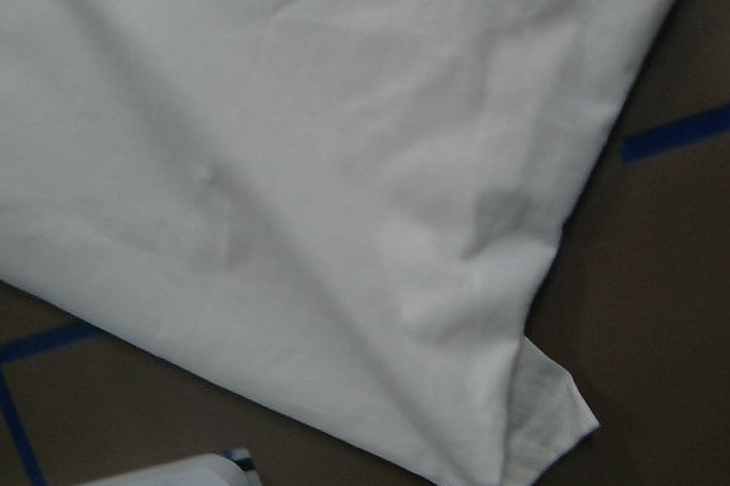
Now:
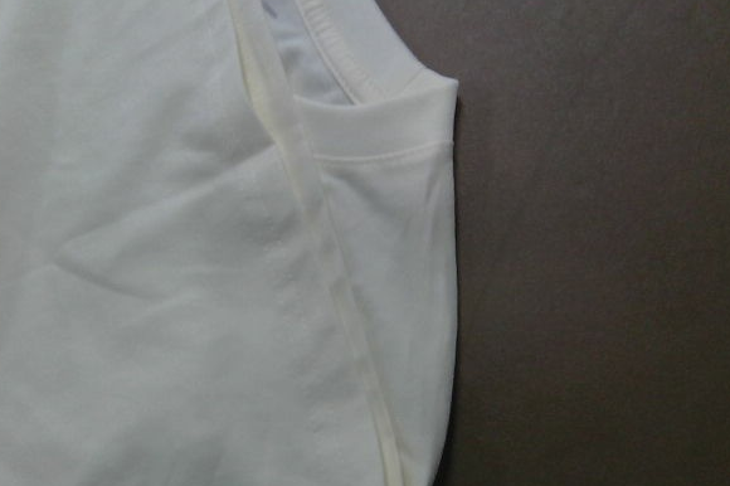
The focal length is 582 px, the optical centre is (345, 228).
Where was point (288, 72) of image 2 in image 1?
out of view
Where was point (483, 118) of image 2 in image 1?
out of view
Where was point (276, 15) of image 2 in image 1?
out of view
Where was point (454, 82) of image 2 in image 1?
out of view
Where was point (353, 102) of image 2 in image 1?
out of view
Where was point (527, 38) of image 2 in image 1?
out of view
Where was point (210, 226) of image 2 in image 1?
out of view
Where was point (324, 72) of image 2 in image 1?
out of view
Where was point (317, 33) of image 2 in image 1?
out of view
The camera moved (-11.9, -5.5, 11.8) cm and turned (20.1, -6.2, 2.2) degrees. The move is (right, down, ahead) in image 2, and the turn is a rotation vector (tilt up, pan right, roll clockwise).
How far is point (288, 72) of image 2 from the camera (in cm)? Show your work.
Match in image 1: out of view, so can't triangulate
Depth by eye ≈ 22.8 cm
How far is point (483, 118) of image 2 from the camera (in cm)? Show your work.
Match in image 1: out of view, so can't triangulate
Depth by eye ≈ 20.0 cm
